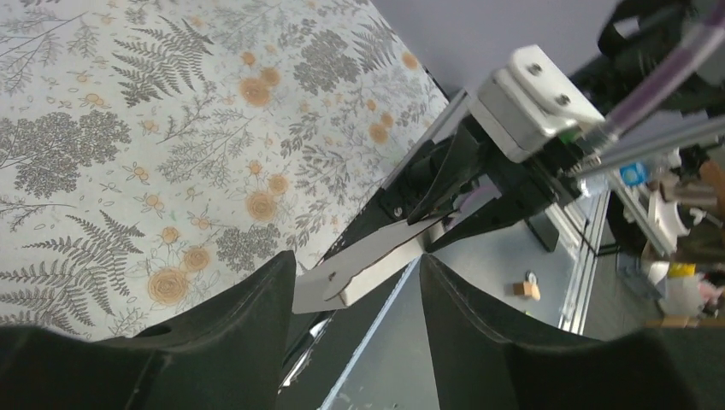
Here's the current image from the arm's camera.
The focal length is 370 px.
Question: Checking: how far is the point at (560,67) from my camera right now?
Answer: 712 mm

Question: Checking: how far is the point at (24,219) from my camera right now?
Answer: 349 mm

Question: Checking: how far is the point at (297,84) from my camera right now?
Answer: 579 mm

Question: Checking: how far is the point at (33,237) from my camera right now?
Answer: 348 mm

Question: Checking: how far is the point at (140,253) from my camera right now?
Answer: 395 mm

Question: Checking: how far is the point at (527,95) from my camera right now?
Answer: 168 mm

